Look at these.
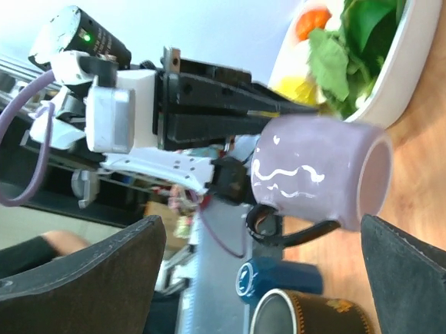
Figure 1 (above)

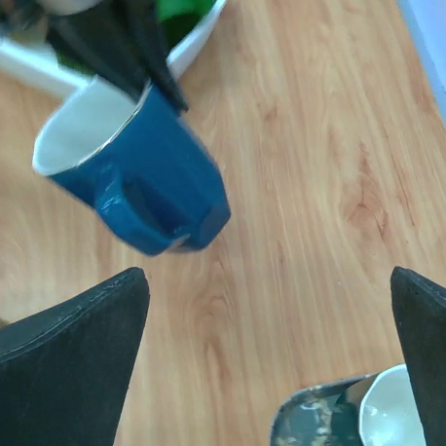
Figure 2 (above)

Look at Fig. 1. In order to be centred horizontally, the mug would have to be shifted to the left.
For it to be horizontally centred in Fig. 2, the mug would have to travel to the right.
